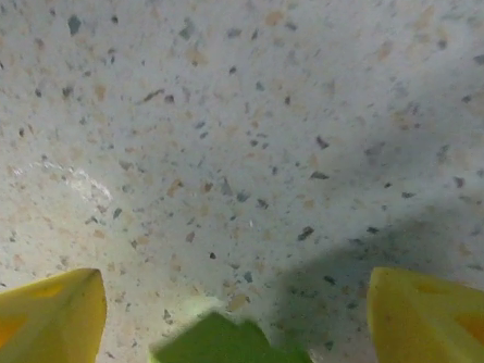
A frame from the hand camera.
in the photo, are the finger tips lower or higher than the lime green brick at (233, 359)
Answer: Higher.
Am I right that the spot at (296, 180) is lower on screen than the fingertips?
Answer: No.
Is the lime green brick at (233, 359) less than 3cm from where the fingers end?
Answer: Yes.
